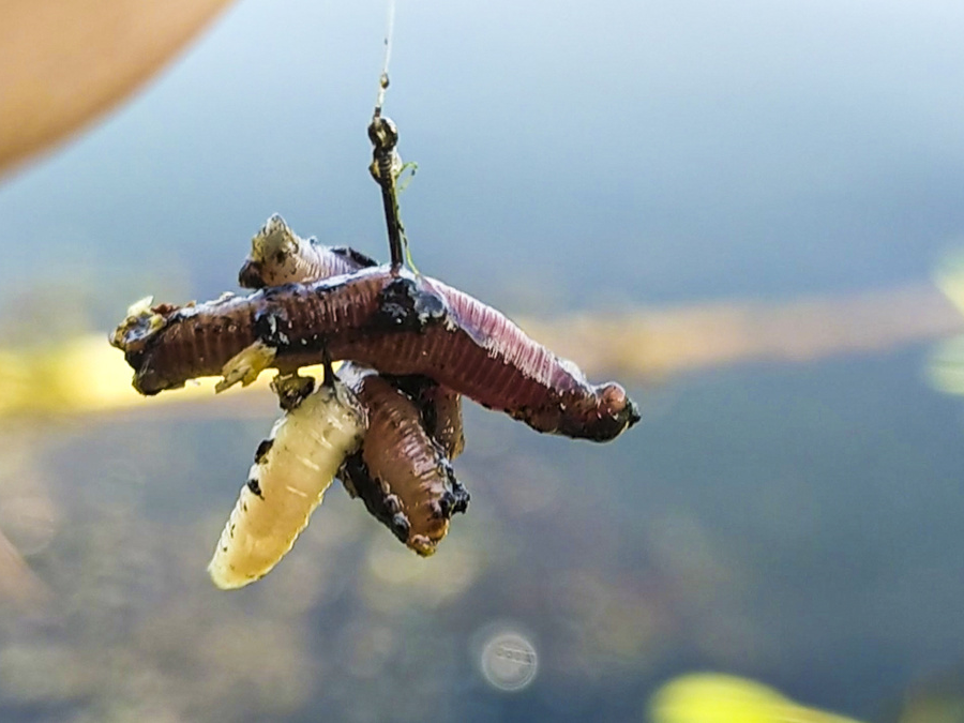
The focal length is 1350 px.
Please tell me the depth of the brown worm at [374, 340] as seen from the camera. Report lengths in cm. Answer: Around 6.5 cm
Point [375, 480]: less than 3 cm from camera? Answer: No
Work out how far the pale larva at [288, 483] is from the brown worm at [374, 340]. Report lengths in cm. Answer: Around 0.8 cm
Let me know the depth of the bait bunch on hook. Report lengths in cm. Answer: Around 6.7 cm
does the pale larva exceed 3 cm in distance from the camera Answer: Yes
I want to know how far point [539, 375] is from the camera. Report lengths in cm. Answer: Around 6.7 cm
